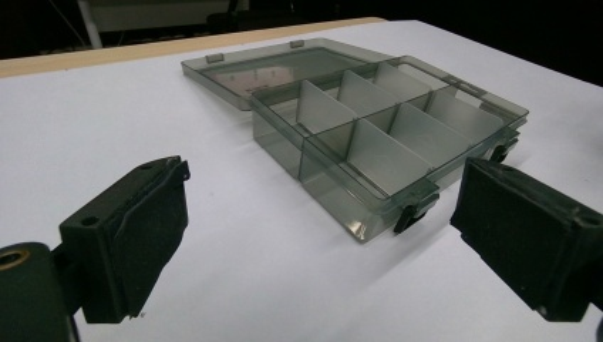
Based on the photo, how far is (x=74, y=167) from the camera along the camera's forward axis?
8.06 inches

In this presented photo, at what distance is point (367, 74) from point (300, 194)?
0.157 m

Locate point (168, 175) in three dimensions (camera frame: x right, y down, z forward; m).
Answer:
(-0.037, 0.001, 0.086)

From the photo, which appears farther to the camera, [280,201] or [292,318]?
[280,201]

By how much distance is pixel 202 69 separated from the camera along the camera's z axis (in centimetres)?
32.4

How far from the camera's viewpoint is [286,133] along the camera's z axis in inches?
7.93

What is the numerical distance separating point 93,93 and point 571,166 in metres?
0.436

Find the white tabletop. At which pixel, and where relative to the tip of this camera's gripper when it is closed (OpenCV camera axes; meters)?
[128,121], offset (-0.151, -0.042, 0.138)

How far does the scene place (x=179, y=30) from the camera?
1536mm

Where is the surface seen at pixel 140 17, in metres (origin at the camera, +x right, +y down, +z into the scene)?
(-0.711, -0.674, 1.348)

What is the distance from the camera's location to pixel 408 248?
0.616 ft

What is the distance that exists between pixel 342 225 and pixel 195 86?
0.210 m

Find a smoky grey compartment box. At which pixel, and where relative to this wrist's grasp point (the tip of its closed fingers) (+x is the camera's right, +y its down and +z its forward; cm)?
(387, 140), offset (4.6, -2.2, 8.9)

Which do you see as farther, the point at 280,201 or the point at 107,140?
the point at 107,140

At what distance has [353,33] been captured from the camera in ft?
1.602

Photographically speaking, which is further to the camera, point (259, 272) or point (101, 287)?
point (259, 272)

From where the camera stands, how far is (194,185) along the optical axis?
207mm

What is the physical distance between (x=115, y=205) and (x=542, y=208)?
9.2 centimetres

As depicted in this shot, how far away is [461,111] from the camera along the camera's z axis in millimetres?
253
